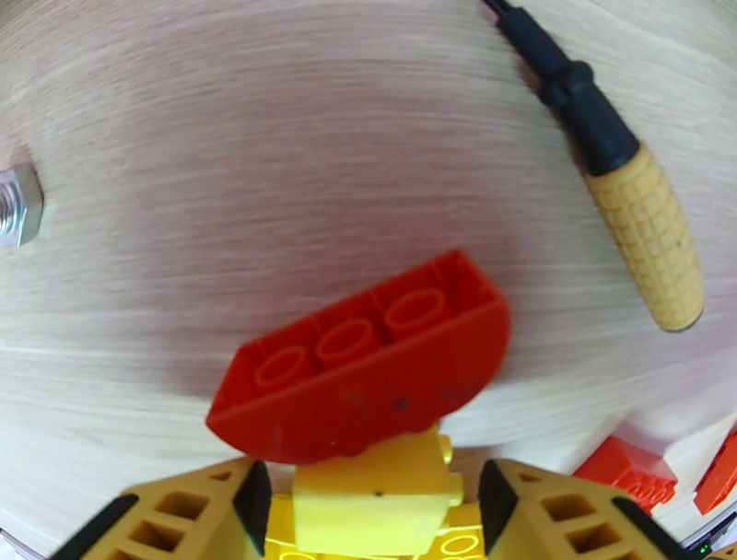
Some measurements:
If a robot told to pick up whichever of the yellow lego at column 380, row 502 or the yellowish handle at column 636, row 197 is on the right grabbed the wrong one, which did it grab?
the yellow lego

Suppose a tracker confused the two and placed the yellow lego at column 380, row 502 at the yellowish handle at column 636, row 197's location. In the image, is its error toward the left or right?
right

